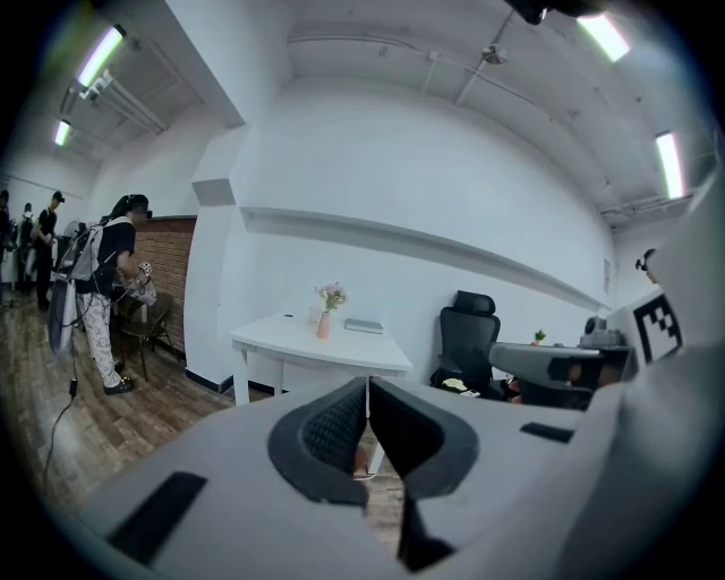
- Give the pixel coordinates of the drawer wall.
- I don't see any drawer wall in this image.
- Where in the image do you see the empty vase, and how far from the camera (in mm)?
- I don't see the empty vase anywhere in the frame.
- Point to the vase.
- (325, 327)
